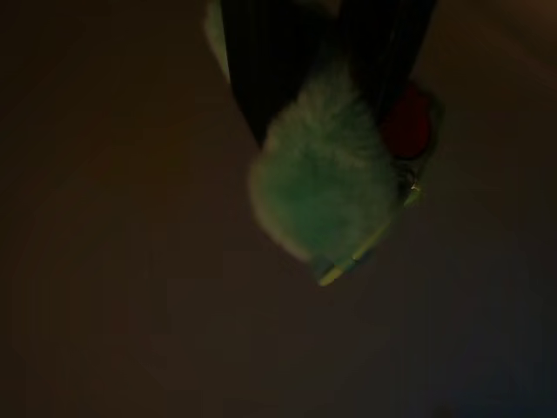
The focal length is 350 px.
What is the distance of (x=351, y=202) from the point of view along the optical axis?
7.5 cm

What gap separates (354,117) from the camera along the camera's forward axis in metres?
0.070

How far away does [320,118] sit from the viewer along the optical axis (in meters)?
0.068

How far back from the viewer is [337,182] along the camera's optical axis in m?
0.073

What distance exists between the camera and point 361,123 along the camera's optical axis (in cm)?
7.1

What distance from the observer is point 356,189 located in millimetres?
73

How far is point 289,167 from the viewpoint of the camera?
0.074 metres

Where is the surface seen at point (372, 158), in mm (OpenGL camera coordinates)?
(19, 12, -71)

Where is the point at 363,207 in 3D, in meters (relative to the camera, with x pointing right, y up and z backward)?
(0.018, 0.002, -0.074)

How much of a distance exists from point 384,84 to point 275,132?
0.95 inches

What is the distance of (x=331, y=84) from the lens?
6.8 cm

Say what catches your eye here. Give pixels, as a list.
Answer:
- teal fluff [324, 187]
